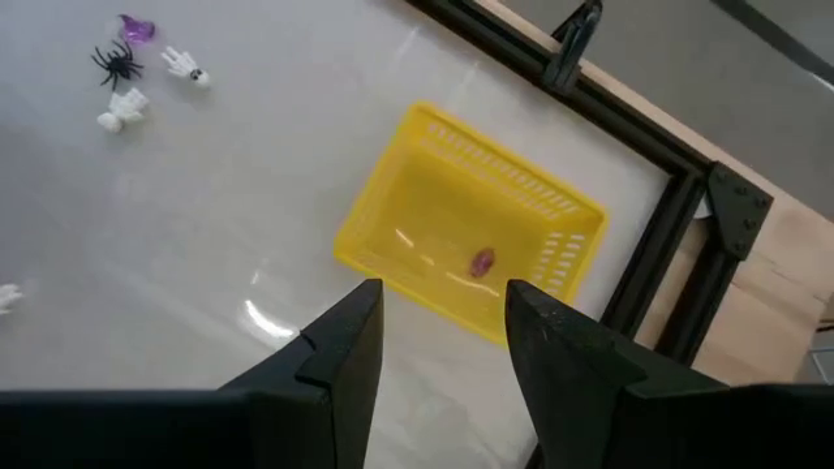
How far should you strafe to line up with the yellow tray at (390, 223) (centimetres)? Roughly is fine.
=> 3 left
Looking down the gripper's axis, how far ahead of the tips is the yellow tray at (390, 223) (centimetres)? Roughly is fine. Number only.
=> 20
